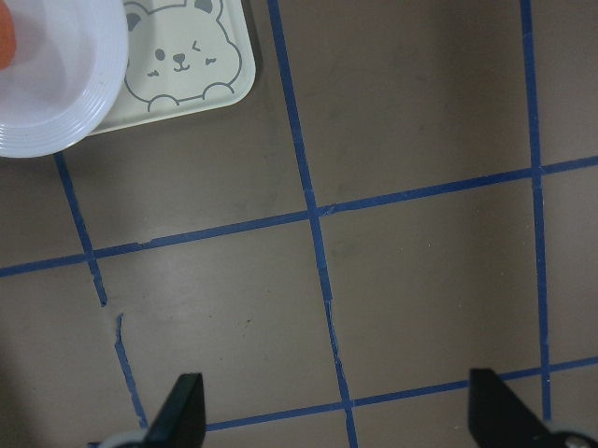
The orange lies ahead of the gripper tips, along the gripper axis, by 26 cm.
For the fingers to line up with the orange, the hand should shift 28 cm to the left.
